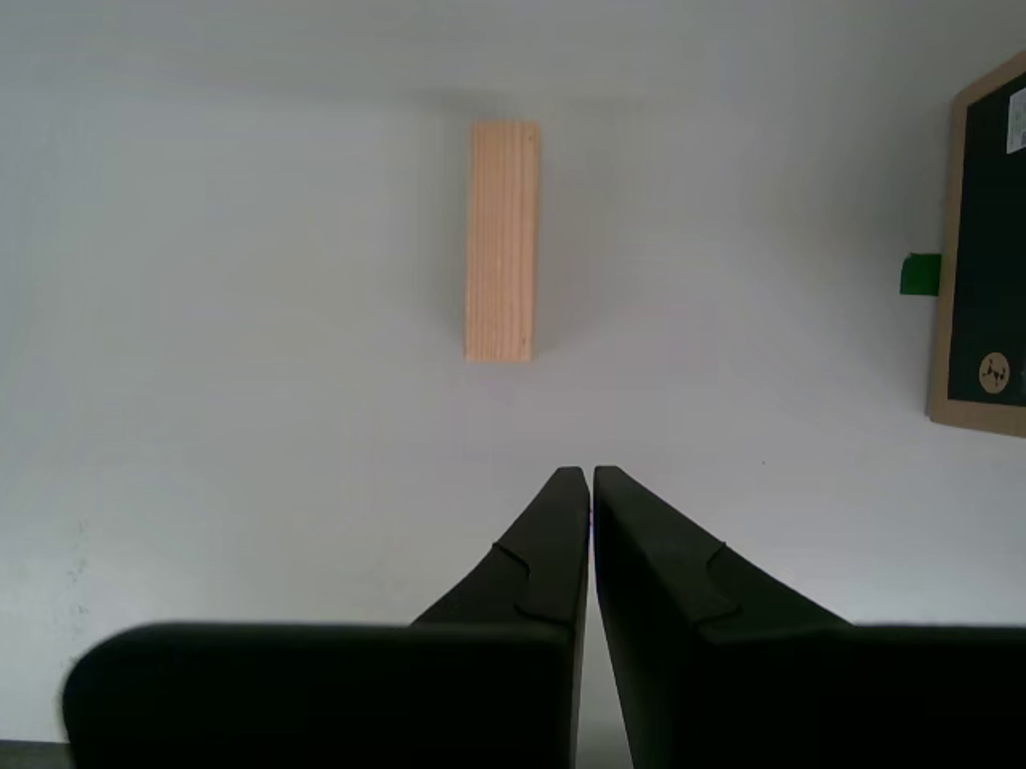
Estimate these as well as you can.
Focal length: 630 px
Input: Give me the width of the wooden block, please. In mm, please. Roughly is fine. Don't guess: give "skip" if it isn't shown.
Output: 36
